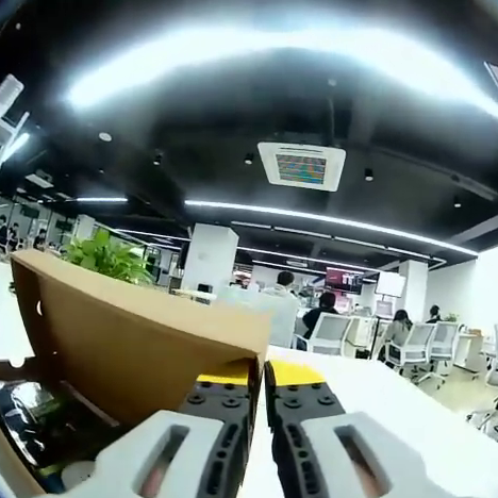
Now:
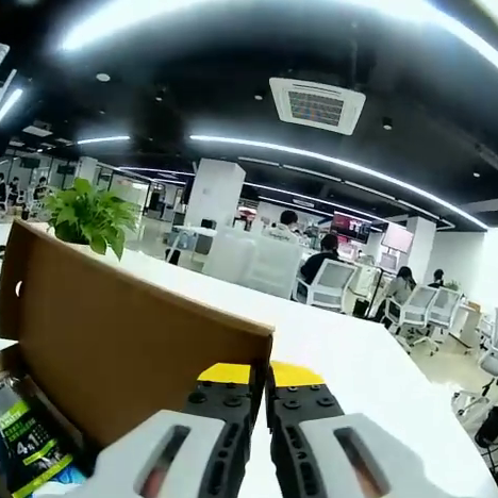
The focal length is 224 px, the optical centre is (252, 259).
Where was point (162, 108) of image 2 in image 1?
[159, 172]
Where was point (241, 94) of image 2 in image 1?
[232, 159]
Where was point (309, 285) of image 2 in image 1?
[307, 340]
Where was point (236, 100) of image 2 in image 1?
[228, 166]
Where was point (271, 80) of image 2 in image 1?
[259, 144]
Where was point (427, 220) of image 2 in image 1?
[418, 262]
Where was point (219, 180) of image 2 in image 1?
[214, 245]
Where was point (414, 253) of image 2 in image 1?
[409, 296]
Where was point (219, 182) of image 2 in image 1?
[214, 247]
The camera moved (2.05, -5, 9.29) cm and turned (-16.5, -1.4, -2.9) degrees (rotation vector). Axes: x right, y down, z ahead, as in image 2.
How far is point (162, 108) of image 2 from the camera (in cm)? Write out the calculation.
Match in image 1: (159, 172)
Lens distortion: too large to triangulate
Depth by eye ~ 266.4 cm
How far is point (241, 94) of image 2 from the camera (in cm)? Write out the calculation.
Match in image 1: (232, 159)
Lens distortion: too large to triangulate
Depth by eye ~ 220.0 cm
